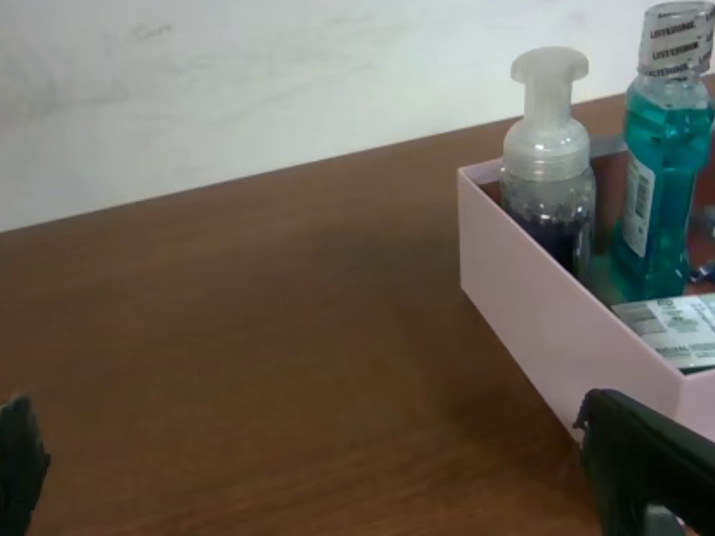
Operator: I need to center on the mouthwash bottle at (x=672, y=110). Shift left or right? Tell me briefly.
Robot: Going by the photo, right.
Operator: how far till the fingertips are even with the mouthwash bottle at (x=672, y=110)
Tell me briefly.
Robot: Roughly 21.6 centimetres.
